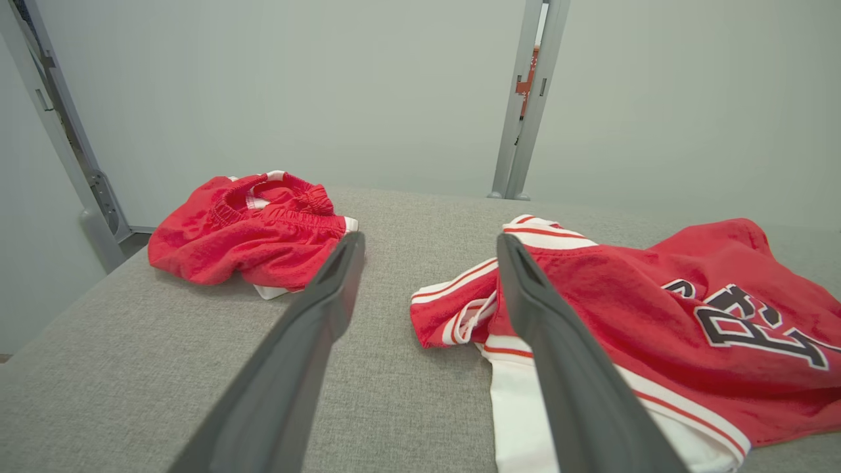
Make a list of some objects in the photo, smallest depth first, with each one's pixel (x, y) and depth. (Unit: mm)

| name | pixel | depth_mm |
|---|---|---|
| red jersey | [730, 350] | 182 |
| red shorts | [276, 228] | 259 |

